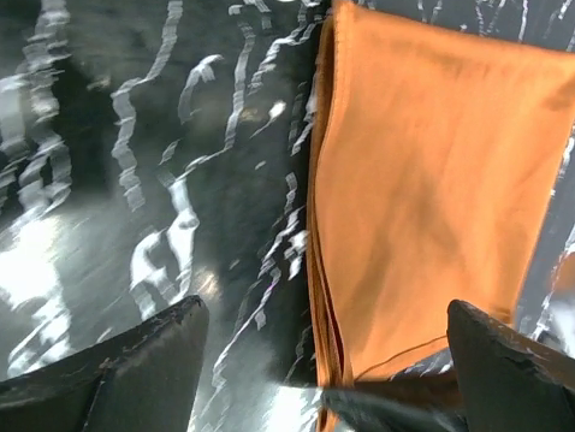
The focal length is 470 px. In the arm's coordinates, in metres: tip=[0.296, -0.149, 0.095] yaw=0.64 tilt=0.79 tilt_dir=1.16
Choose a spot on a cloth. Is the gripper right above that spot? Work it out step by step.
Cloth: pixel (443, 128)
Going straight down, the gripper lands at: (201, 216)
Offset right in the picture ~ 0.159 m
Offset up in the picture ~ 0.015 m
Picture right, in the arm's axes = (cos(yaw), sin(yaw)) = (cos(0.64), sin(0.64)) = (0.802, 0.597)
Picture up, in the arm's axes = (-sin(yaw), cos(yaw)) = (-0.597, 0.802)
Move = offset right * picture right + offset up * picture up = 0.159 * (0.802, 0.597) + 0.015 * (-0.597, 0.802) = (0.119, 0.107) m
Target = tip + move = (0.296, -0.149) + (0.119, 0.107) = (0.415, -0.042) m
Length of the move = sqrt(0.119**2 + 0.107**2) = 0.160 m
Lined up (within 0.02 m)? 0.160 >= 0.02, so no
